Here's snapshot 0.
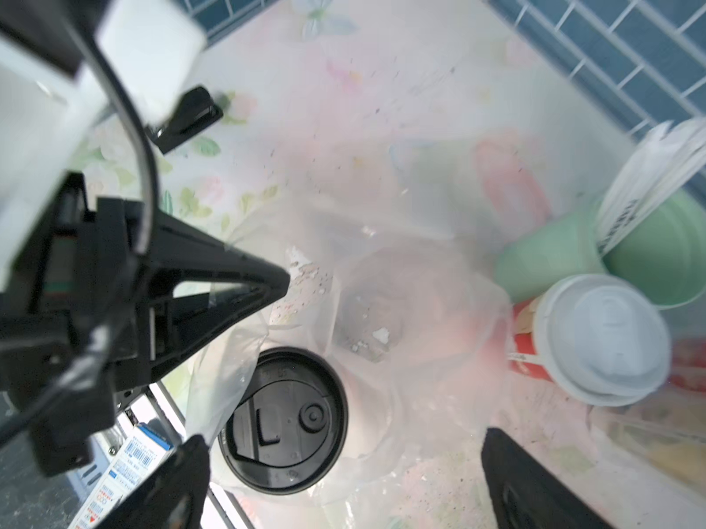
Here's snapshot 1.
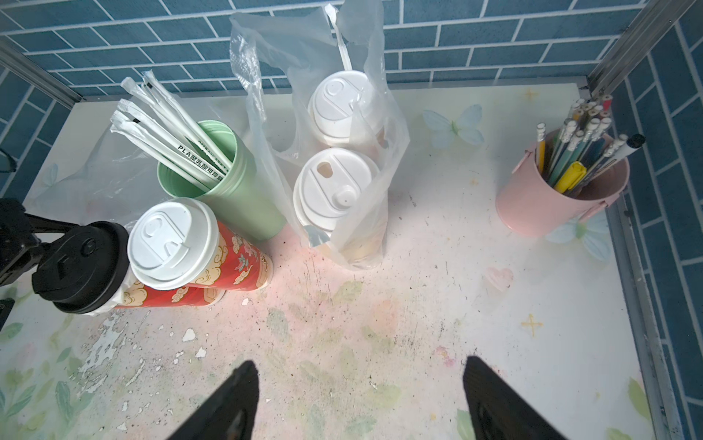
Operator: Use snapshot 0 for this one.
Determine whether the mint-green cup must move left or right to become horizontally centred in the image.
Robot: Left.
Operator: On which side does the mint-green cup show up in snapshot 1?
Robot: Left.
